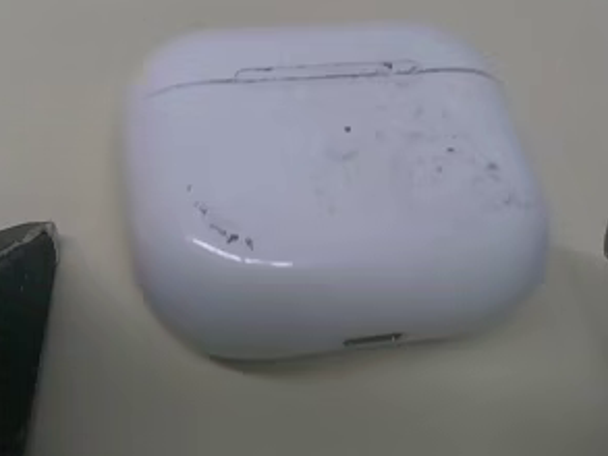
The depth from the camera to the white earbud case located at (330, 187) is 0.095 m.
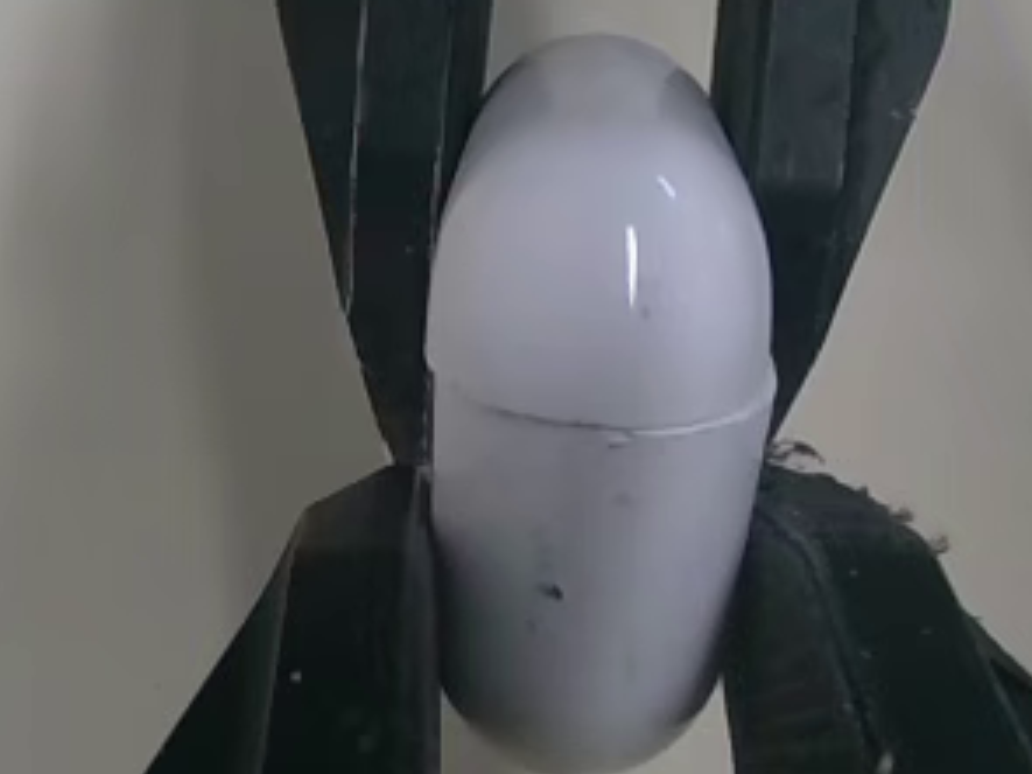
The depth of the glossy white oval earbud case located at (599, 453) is 0.075 m.
